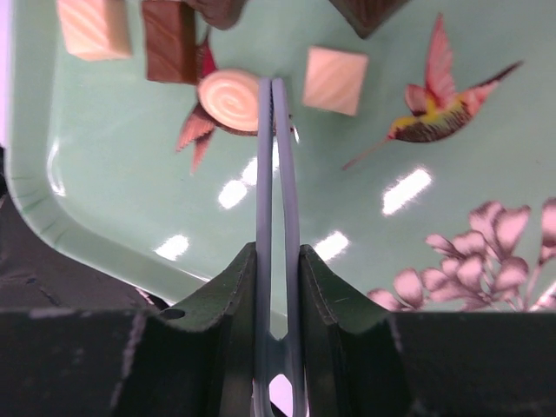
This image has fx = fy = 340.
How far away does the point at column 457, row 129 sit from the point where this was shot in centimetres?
15.2 centimetres
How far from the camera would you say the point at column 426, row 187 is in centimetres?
16.3 centimetres
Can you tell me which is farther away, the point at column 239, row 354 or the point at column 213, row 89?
the point at column 213, row 89
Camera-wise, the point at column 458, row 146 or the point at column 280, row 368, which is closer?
the point at column 280, row 368
